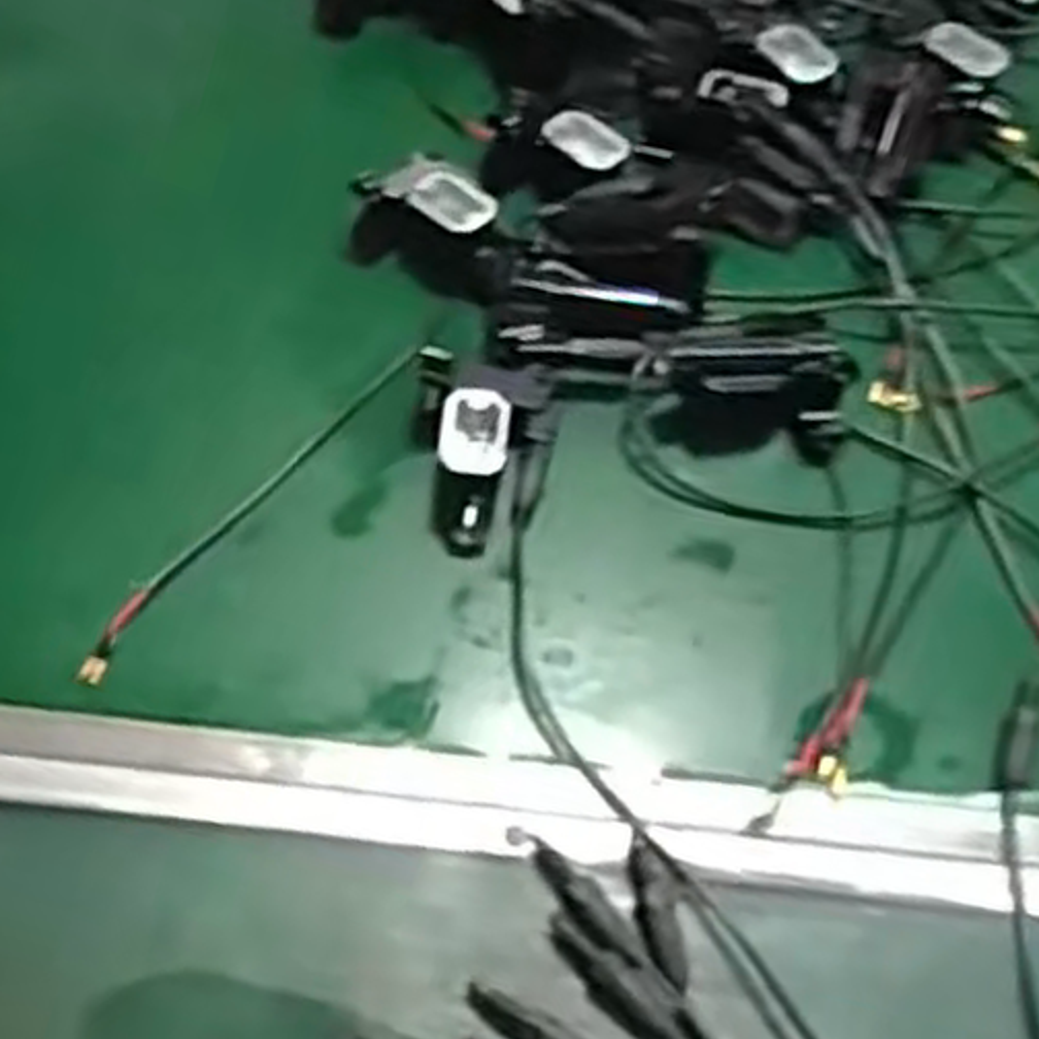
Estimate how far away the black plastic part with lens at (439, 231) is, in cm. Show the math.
Edge pixels: (347, 242), (510, 243)
Physical span ≈ 7.7 cm
Span in pixels = √((510 - 347)² + (243 - 242)²) = 163 px
Focal length ≈ 1420 px
Distance from the camera = focal length × physical span / span in pixels = 1420 × 7.7 / 163 = 67.1 cm
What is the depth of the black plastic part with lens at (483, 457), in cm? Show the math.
Edge pixels: (477, 362), (477, 558)
Physical span ≈ 8.3 cm
Span in pixels = 558 - 362 = 196 px
Distance from the camera = focal length × physical span / span in pixels = 1420 × 8.3 / 196 = 60.1 cm
